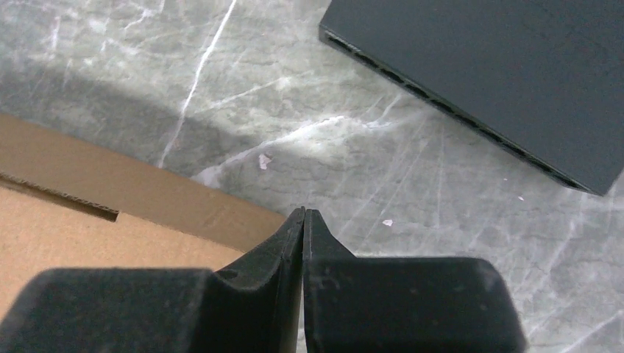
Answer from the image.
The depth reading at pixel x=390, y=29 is fourteen centimetres.
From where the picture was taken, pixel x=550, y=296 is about nineteen centimetres away.
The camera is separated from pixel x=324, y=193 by eighteen centimetres.
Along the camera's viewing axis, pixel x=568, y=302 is nineteen centimetres out.
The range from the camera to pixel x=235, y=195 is eighteen centimetres.
